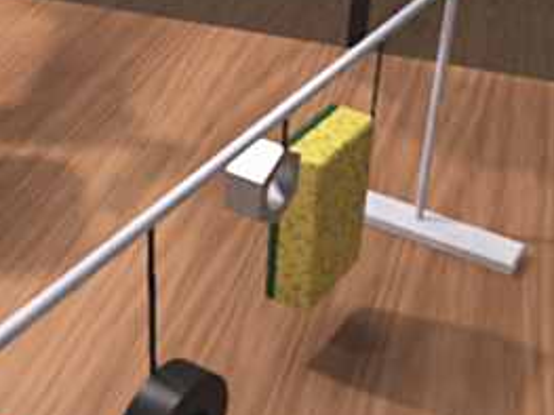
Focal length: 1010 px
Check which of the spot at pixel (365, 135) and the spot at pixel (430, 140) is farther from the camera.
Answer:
the spot at pixel (430, 140)
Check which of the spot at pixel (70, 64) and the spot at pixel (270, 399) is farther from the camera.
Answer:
the spot at pixel (70, 64)
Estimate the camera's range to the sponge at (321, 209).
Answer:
56.8 centimeters
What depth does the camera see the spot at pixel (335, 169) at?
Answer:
56.8 centimeters
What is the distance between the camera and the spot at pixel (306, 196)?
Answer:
56.3 centimeters
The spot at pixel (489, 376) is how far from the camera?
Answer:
63.7 centimeters
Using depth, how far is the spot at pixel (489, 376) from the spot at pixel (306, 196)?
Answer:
17.8 centimeters
